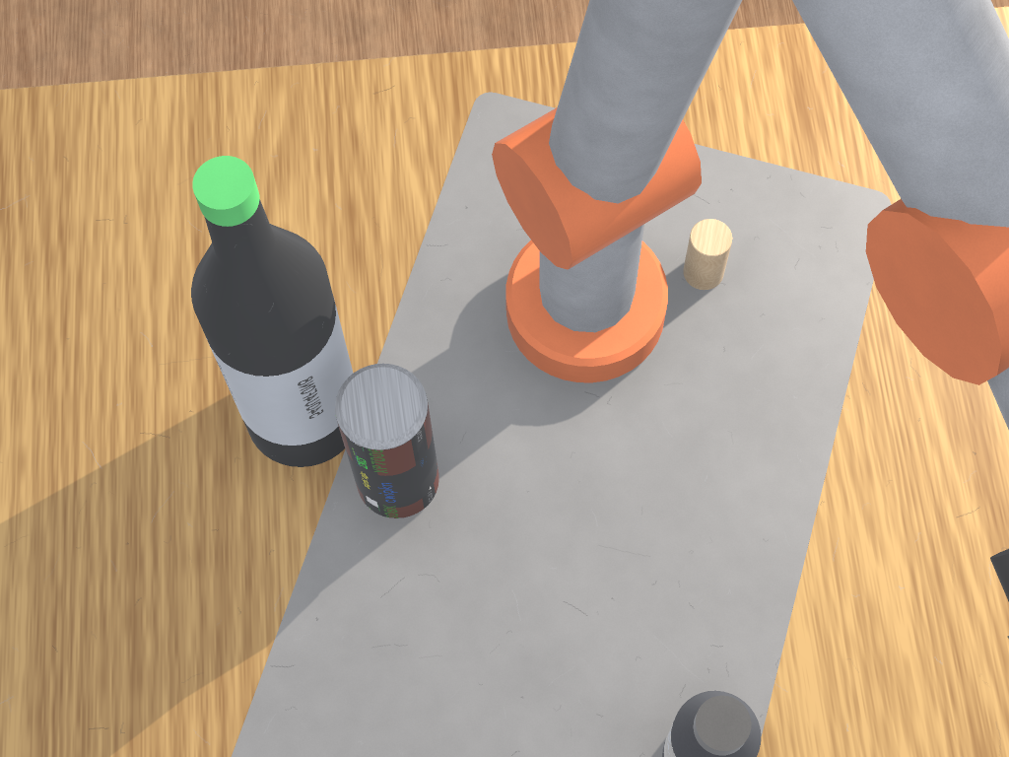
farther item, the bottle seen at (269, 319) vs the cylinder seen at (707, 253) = the cylinder
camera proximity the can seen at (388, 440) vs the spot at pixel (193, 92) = the can seen at (388, 440)
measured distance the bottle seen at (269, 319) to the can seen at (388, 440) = 4.0 inches
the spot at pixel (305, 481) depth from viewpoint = 40.8 inches
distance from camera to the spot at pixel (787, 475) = 40.7 inches
